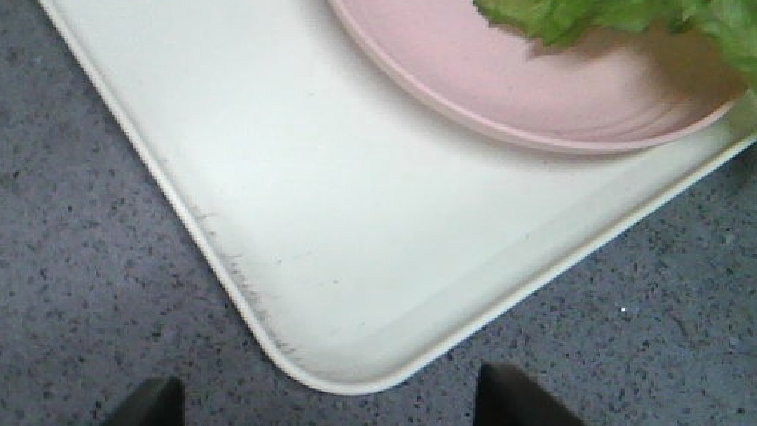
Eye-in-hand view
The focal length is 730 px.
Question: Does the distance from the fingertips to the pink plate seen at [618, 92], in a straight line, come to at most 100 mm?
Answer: No

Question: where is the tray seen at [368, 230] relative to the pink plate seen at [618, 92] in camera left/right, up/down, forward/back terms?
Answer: Left: 104 mm, then down: 56 mm, then back: 38 mm

